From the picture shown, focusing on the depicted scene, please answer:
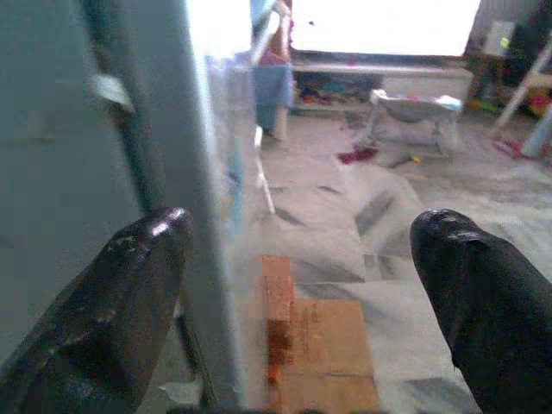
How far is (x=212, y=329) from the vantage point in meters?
0.271

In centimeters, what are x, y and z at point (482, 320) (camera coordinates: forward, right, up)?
(6.9, 4.0, -2.2)

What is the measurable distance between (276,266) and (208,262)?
0.701 meters

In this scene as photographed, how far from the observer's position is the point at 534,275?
0.066 metres

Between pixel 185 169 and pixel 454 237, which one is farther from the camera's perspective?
pixel 185 169

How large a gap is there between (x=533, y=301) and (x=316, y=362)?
92.6cm

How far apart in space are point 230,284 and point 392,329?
2.829ft

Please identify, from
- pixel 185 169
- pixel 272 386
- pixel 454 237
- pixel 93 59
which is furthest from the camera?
pixel 272 386

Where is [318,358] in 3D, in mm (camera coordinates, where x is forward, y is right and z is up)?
(910, 102, -393)

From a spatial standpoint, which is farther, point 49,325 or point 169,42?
point 169,42

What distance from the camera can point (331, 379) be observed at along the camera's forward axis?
0.868 meters

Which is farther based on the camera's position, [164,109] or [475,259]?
[164,109]

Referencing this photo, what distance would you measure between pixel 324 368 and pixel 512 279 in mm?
918

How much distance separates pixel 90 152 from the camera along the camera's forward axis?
174 millimetres

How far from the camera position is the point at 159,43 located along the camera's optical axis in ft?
0.507

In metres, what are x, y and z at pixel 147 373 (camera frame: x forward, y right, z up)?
(0.074, -0.028, -0.035)

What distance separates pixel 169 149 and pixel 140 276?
12.7 centimetres

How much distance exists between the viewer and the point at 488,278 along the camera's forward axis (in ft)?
0.224

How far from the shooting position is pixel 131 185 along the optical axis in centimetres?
19.0

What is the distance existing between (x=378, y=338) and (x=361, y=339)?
0.048 meters

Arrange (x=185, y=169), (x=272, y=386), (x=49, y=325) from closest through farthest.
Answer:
(x=49, y=325) < (x=185, y=169) < (x=272, y=386)

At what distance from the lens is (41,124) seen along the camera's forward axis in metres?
0.163

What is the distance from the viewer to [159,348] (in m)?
0.080
